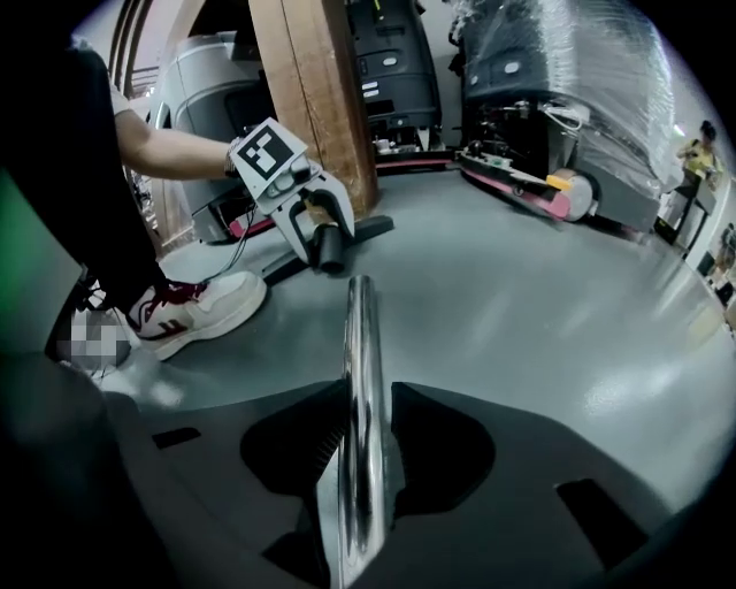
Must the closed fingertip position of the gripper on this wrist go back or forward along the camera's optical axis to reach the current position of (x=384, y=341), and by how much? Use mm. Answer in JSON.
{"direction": "forward", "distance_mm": 74}

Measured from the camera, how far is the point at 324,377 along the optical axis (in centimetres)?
16.1

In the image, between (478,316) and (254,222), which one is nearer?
(478,316)

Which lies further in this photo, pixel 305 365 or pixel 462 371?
pixel 305 365

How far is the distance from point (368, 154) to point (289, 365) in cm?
46.8

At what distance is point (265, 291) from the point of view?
251 millimetres

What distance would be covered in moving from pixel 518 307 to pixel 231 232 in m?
0.715

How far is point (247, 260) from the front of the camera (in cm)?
37.5

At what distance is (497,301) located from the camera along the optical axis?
0.622 feet

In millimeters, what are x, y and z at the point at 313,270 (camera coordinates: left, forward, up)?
(100, 289, 43)

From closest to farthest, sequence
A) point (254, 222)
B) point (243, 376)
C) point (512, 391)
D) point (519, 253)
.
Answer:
point (512, 391) → point (243, 376) → point (519, 253) → point (254, 222)

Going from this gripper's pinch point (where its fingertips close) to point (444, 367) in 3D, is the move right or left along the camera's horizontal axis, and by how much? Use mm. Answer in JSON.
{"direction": "right", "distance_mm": 76}

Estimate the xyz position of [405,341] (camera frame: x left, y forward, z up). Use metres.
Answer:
(-0.036, 0.177, -0.047)

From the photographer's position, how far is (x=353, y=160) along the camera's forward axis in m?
0.297

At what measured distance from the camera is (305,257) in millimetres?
251

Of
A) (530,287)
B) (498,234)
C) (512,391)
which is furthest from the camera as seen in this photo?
(498,234)

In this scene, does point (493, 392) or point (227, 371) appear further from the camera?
point (227, 371)

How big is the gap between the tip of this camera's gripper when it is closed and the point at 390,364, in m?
0.063

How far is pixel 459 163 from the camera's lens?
764mm

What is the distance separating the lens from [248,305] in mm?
228

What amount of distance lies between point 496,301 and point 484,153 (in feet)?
2.123

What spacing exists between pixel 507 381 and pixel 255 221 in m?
0.662

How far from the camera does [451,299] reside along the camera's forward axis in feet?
0.670

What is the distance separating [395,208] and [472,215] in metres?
0.193

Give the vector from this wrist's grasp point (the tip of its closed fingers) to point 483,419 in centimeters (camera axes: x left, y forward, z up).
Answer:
(-4.6, -6.0, 1.0)

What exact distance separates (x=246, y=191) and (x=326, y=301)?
46.1 centimetres

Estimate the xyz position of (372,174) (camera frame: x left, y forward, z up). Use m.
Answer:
(-0.002, 0.389, 0.309)
